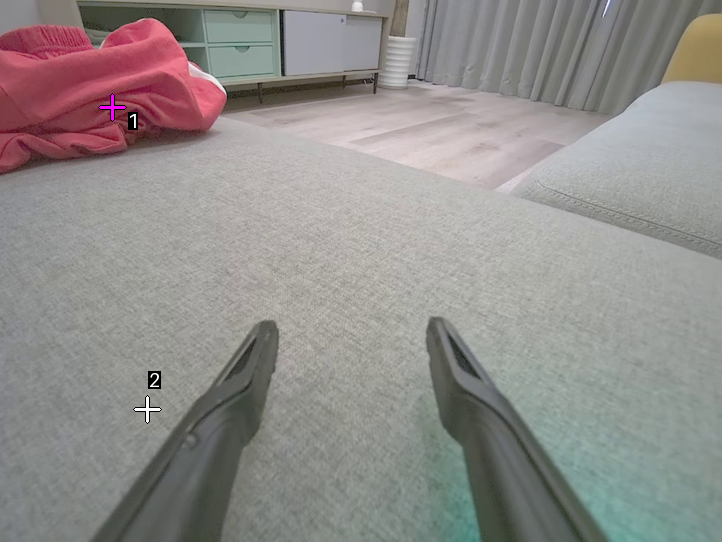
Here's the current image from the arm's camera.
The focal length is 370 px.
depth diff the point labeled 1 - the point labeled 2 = 165 millimeters
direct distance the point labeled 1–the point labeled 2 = 254 millimeters
